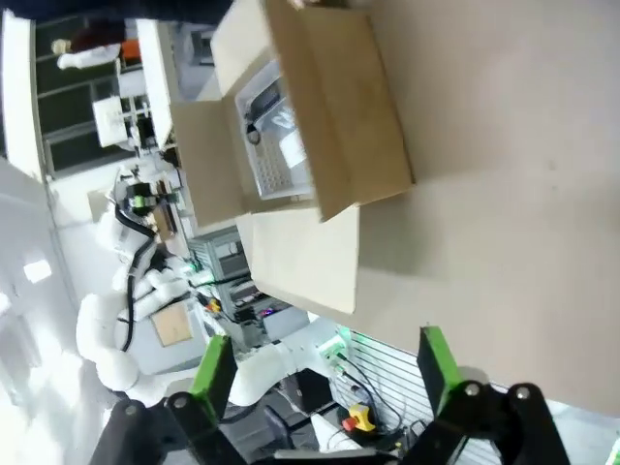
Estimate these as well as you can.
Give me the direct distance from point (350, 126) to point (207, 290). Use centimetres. 207.5
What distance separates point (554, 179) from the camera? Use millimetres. 275
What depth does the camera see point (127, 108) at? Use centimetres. 442.1
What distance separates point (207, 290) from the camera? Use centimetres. 226.7
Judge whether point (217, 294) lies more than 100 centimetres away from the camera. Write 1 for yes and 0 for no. 1
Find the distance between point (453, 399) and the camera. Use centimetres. 9.1
